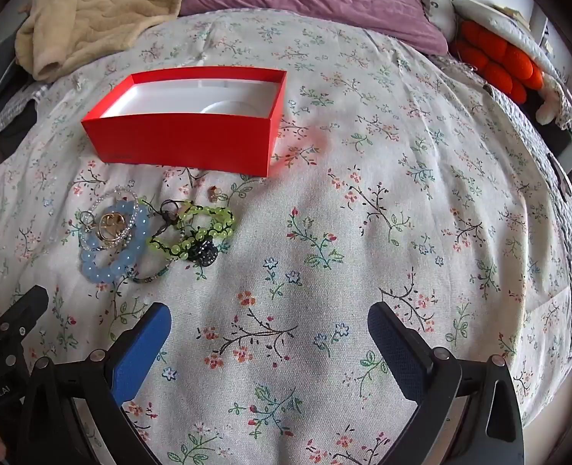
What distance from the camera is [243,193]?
19.4cm

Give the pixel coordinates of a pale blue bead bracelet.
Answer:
(115, 254)

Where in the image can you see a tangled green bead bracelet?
(201, 231)

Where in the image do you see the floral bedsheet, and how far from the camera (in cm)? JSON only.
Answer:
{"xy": [355, 247], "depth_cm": 17.8}

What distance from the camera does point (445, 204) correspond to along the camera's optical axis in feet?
0.693

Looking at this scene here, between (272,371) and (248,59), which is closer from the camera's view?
(272,371)

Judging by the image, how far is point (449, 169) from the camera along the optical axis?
0.784ft

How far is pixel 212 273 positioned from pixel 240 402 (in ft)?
0.300

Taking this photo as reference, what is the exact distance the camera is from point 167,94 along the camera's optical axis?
0.198 metres

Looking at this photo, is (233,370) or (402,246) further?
(402,246)

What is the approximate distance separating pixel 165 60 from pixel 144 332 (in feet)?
1.522

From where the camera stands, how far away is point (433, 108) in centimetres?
30.3

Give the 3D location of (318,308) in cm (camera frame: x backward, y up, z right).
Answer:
(-15.2, -5.1, 2.2)

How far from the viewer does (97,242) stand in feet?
0.518

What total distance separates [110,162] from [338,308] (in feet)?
0.855

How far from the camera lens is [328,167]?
0.209m

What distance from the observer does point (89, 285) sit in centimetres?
14.0

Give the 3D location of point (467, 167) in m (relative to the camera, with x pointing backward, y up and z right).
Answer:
(-0.247, 0.091, 0.254)

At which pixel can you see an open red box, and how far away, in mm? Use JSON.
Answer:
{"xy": [187, 143], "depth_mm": 172}

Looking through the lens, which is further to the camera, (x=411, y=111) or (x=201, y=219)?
(x=411, y=111)

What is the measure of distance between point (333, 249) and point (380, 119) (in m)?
0.205
